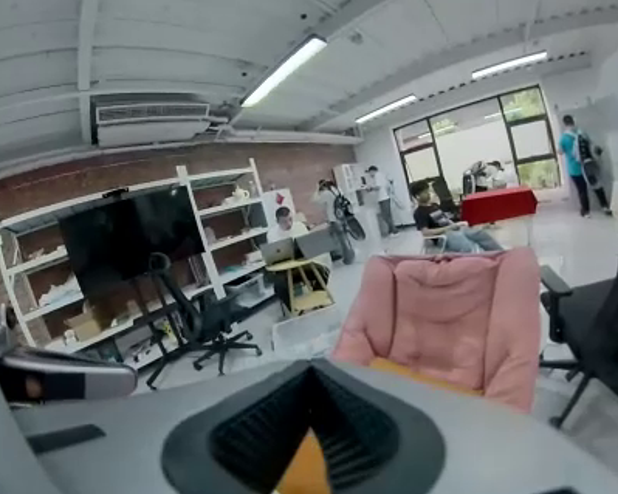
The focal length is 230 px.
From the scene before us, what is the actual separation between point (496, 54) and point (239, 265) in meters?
4.865

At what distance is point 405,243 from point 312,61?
11.056 feet

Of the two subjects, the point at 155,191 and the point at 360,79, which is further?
the point at 360,79

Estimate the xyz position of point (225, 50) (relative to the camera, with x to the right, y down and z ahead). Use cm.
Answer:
(-81.7, -189.1, 178.1)

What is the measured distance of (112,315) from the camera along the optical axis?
2.159 meters

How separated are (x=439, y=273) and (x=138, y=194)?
233.7 cm

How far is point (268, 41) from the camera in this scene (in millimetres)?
1820

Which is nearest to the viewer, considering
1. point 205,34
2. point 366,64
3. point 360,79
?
point 205,34

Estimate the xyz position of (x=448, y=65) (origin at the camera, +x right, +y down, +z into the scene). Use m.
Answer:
(1.965, -2.569, 2.491)

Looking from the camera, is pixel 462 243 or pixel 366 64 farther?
pixel 366 64

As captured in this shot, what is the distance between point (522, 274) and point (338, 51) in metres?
2.980

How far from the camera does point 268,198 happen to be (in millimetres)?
3164

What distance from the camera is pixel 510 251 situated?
601 mm

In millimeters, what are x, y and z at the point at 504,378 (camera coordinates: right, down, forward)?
(476, 327, 426)

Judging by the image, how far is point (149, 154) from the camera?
2591mm

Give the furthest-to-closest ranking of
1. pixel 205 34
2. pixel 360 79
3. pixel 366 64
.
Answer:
pixel 360 79 → pixel 366 64 → pixel 205 34

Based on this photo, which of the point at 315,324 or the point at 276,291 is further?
the point at 276,291

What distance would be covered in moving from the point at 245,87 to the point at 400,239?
12.713 feet

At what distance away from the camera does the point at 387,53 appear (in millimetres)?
2440

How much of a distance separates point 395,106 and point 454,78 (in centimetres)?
131.2

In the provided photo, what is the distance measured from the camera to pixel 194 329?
1.671 meters

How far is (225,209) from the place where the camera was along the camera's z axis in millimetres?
2891

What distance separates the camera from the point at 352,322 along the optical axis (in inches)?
33.32
